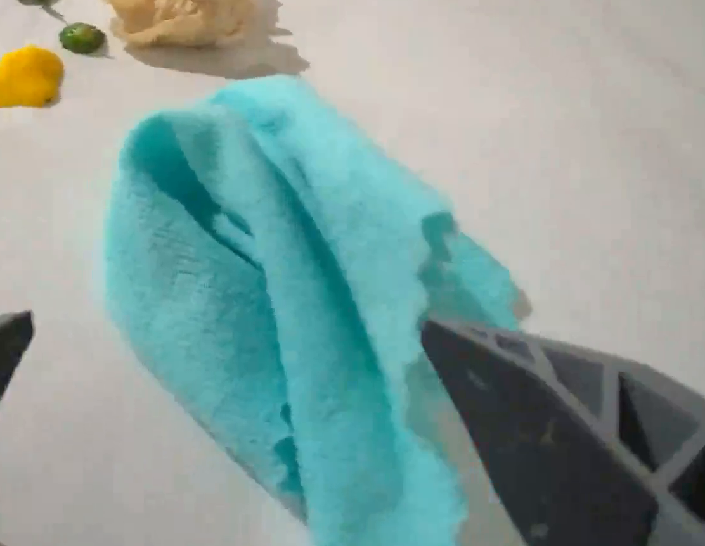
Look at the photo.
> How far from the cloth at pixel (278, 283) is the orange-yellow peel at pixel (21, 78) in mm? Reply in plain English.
Approximately 147mm.
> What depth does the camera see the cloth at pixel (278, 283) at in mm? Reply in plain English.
About 161mm.
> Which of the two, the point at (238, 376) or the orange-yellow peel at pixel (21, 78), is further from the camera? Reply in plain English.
The orange-yellow peel at pixel (21, 78) is the farther one.
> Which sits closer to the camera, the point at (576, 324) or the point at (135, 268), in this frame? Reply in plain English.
The point at (135, 268) is closer.
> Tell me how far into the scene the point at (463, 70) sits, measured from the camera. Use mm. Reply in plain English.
I'd estimate 293mm.
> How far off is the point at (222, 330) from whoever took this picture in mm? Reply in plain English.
I'd estimate 161mm.
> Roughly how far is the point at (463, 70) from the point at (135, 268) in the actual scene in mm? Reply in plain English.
Roughly 195mm in a straight line.
